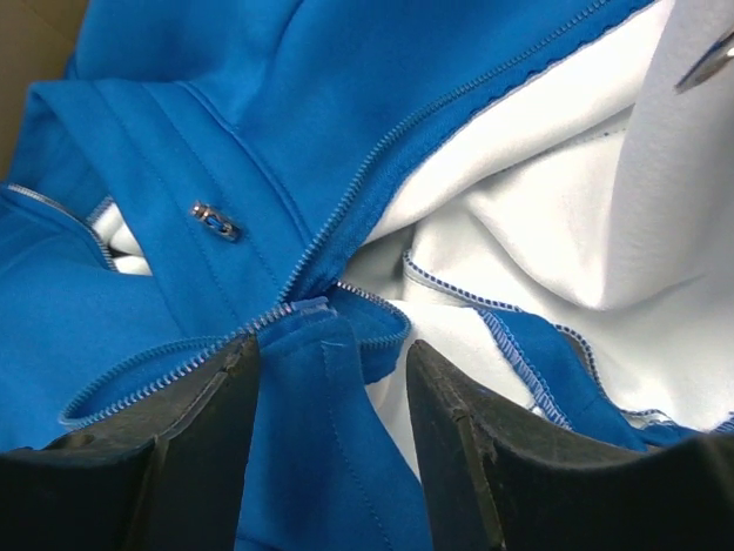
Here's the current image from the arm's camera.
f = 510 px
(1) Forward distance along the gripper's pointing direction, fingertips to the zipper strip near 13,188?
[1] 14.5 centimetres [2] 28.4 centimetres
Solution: [1] 14.5 centimetres
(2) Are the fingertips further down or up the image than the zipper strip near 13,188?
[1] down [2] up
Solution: [1] down
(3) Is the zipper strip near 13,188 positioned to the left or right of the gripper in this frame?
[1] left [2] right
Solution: [1] left
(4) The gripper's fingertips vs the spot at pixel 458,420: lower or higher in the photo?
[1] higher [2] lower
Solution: [1] higher
